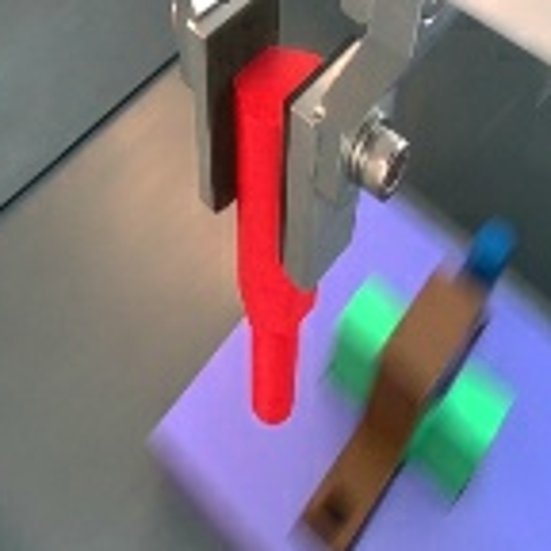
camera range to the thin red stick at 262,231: 6 inches
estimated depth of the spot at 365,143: 5 inches
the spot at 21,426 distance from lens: 17 inches
